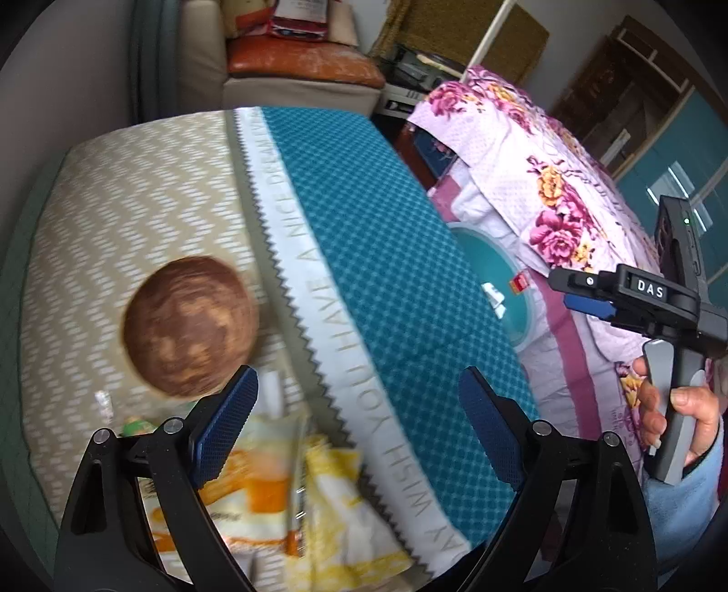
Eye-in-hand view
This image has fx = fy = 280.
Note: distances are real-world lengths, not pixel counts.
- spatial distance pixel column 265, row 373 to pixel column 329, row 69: 1.108 m
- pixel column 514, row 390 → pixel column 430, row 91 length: 1.667 m
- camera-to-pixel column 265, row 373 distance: 0.195 m
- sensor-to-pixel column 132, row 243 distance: 0.201 m
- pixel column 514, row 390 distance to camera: 0.261 m
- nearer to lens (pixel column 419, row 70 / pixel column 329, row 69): Pixel column 329, row 69
